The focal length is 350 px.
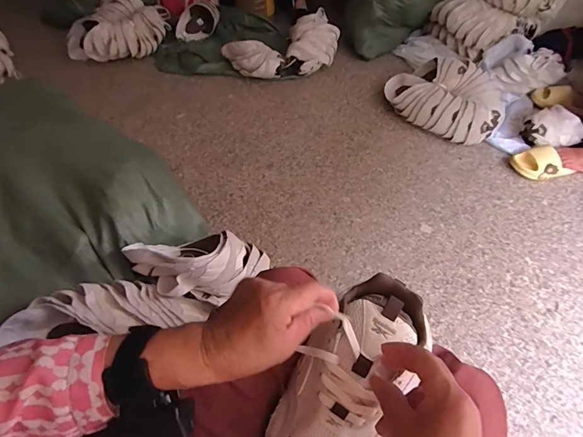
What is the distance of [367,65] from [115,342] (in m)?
1.591

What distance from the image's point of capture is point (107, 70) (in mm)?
1445

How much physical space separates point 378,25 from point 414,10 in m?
0.165

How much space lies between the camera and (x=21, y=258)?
719mm

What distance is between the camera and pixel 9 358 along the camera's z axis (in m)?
0.283

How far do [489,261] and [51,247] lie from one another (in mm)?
1074

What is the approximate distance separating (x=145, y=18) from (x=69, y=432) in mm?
1600

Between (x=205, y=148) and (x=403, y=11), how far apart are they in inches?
39.64

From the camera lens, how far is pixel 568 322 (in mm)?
882

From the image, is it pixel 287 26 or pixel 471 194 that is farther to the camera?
pixel 287 26

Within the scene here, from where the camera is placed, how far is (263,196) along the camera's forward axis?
43.78 inches

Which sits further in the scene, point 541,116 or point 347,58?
point 347,58

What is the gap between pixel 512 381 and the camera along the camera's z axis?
794 mm

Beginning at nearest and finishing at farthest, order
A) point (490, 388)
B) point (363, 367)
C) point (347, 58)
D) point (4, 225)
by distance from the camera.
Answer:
point (363, 367) → point (490, 388) → point (4, 225) → point (347, 58)

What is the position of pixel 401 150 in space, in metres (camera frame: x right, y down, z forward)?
(0.387, -0.239, 1.250)

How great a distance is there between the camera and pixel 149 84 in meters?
1.423

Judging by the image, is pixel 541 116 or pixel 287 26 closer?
pixel 541 116

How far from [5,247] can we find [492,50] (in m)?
1.858

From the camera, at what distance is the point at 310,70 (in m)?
1.436

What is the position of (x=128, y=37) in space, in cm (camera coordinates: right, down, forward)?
(-65.3, -72.8, 142.4)

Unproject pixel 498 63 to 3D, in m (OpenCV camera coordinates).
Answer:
(0.894, -0.669, 1.532)

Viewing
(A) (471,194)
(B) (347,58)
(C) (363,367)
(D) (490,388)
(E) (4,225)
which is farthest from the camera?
(B) (347,58)

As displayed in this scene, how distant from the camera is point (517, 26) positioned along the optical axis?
151.3cm
